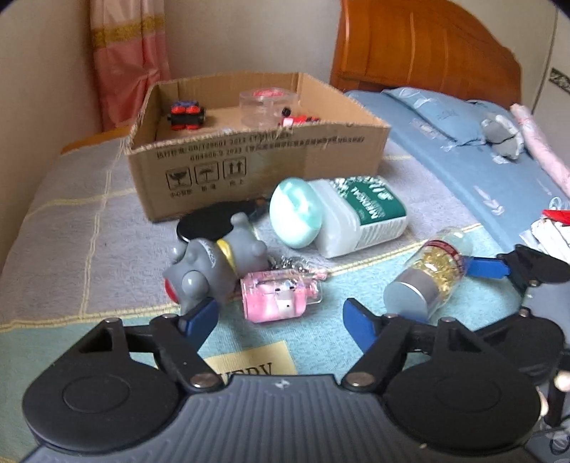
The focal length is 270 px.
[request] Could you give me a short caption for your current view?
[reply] Black gripper parts in front of a tabletop of assorted small items in a bedroom.
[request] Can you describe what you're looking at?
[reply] I see a cluttered table with an open cardboard box at the back, several rounded objects in grey, teal, white and pink in the middle, and black gripper parts in the foreground, with a blue-covered bed behind.
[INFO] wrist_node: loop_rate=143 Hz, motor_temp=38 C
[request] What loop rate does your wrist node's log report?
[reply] The log reports a loop rate of 143 Hz.
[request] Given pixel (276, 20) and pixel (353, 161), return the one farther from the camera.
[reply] pixel (276, 20)
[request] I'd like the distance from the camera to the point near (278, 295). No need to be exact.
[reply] 16 centimetres
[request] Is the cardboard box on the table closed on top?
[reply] No, the top of the cardboard box is open.
